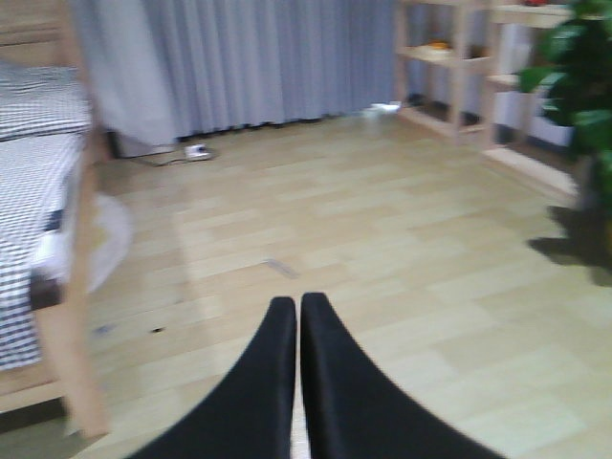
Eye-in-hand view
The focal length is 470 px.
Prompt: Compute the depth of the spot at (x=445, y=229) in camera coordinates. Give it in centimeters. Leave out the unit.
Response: 201

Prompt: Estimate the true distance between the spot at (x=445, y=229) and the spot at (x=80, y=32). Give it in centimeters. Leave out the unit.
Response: 224

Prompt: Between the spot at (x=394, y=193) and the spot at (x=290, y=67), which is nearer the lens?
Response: spot at (x=394, y=193)

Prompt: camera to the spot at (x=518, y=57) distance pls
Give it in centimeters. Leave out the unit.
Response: 254

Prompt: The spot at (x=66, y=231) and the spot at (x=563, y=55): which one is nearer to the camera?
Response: spot at (x=66, y=231)

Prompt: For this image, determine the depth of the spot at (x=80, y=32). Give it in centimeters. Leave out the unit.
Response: 270

